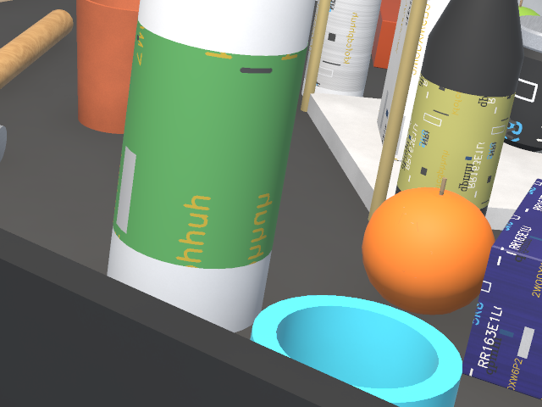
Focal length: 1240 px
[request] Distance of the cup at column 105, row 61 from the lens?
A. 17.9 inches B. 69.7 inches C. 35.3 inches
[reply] C. 35.3 inches
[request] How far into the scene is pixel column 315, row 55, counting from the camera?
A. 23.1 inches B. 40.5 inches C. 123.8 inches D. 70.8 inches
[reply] B. 40.5 inches
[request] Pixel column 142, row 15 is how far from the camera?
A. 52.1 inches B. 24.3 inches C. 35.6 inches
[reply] B. 24.3 inches
